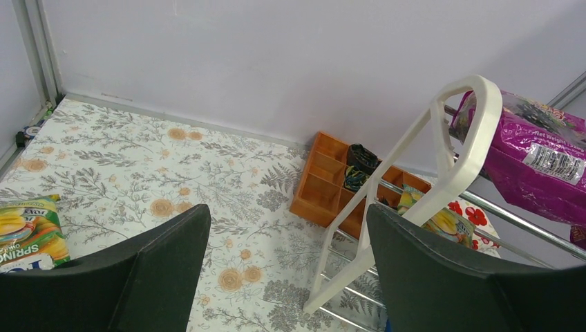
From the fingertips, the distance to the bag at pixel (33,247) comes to 446 millimetres.
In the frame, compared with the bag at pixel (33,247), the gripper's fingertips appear higher.
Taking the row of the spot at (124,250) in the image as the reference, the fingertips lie above it.
